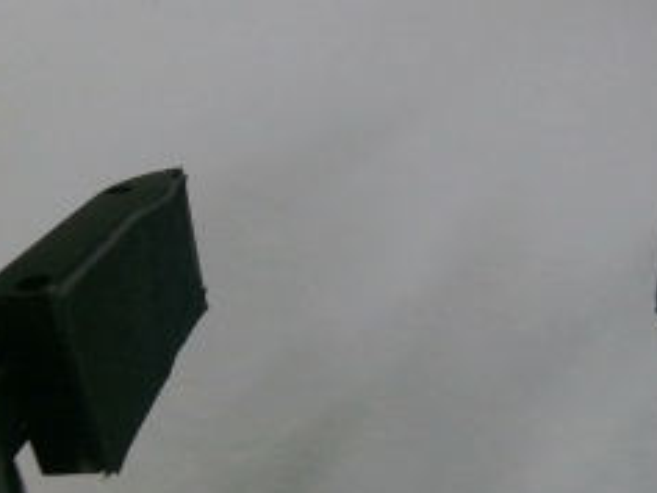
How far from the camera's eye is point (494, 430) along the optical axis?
14.9 centimetres

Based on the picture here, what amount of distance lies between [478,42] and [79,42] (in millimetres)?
145

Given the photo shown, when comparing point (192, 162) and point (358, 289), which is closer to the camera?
point (358, 289)

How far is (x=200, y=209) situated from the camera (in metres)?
0.190

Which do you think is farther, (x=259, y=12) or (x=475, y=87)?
(x=259, y=12)

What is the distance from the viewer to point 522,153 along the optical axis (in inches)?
7.55

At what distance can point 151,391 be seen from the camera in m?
0.091

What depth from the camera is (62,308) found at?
71mm

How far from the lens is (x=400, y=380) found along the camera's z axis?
157mm

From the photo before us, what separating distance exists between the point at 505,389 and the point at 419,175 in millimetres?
72

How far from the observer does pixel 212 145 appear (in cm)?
20.2

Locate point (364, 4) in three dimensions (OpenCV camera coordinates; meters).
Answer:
(0.014, -0.093, 0.232)

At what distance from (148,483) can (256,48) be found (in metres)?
0.150

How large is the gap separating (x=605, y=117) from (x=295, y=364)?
13.2cm

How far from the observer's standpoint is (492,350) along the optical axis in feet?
0.522

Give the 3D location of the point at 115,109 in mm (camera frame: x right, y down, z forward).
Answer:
(-71, -46, 213)

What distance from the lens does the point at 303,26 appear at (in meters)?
0.228

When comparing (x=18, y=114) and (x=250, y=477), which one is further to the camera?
(x=18, y=114)

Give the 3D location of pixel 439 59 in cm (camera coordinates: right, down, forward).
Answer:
(4.0, -6.7, 21.5)

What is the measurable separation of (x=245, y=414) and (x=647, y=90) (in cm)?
17.1

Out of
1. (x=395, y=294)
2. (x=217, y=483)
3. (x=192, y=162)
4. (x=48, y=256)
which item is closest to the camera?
(x=48, y=256)

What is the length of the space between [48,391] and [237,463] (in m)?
0.084

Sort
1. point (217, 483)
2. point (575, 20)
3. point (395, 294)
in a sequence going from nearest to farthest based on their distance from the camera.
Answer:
1. point (217, 483)
2. point (395, 294)
3. point (575, 20)
